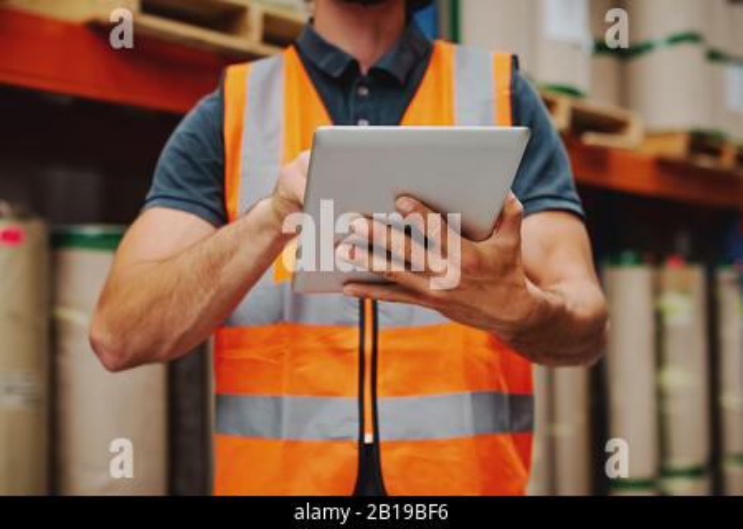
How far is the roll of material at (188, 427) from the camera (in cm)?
213.3
